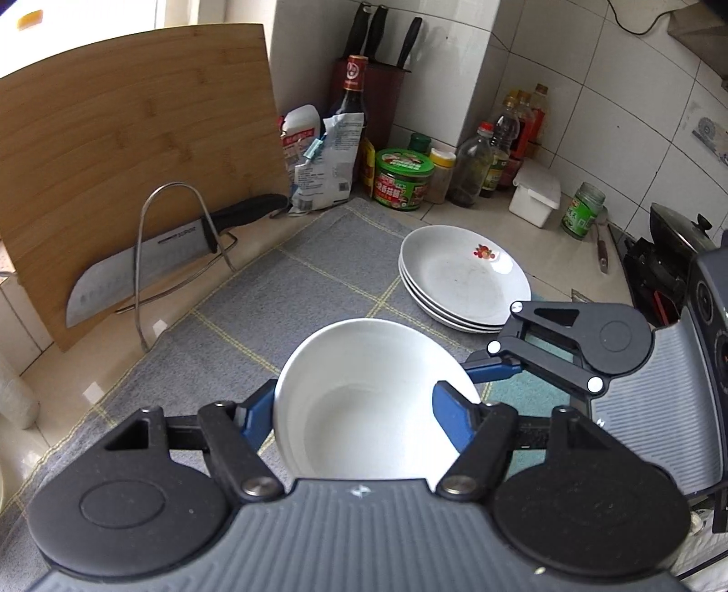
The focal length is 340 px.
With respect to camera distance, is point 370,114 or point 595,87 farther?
point 595,87

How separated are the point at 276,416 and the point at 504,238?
0.570 meters

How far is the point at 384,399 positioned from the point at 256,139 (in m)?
0.346

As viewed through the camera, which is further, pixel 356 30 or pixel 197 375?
pixel 356 30

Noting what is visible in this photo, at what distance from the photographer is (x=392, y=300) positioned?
41.5 centimetres

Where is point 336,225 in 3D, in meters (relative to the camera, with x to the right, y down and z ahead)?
(-0.035, -0.122, 0.502)

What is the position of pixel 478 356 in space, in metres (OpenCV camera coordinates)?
(0.067, 0.028, 0.182)

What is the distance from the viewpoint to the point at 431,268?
447 mm

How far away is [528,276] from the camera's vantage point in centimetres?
51.8

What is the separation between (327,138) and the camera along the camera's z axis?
17.94 inches

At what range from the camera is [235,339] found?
335 millimetres

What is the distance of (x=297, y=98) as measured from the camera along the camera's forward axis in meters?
0.481

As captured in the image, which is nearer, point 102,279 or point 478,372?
point 478,372

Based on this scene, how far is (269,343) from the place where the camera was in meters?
0.341

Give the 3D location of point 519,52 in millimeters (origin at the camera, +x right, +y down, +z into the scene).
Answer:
(458, -728, 688)

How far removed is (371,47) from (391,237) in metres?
0.374

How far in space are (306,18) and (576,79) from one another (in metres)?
0.777

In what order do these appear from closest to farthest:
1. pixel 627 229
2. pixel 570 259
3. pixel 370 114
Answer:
1. pixel 370 114
2. pixel 570 259
3. pixel 627 229

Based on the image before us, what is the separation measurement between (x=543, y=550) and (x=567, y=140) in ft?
3.588

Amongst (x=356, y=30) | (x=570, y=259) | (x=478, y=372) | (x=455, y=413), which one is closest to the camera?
(x=455, y=413)

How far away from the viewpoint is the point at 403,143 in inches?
24.52

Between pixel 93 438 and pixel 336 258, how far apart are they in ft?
1.193

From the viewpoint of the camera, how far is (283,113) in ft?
1.566
